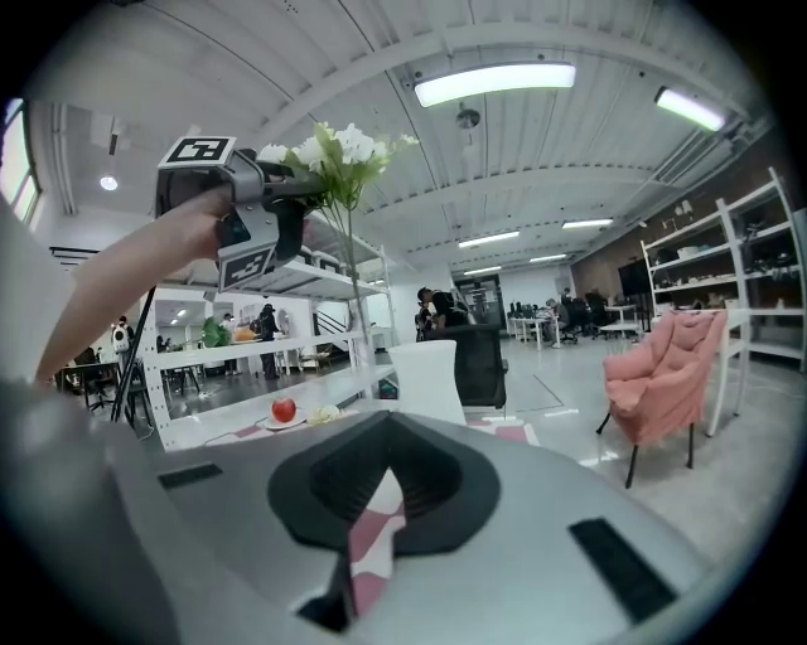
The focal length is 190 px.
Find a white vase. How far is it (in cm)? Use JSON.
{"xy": [424, 365], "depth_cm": 18.4}
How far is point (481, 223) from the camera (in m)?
3.500
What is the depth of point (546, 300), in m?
4.254
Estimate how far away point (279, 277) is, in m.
1.130
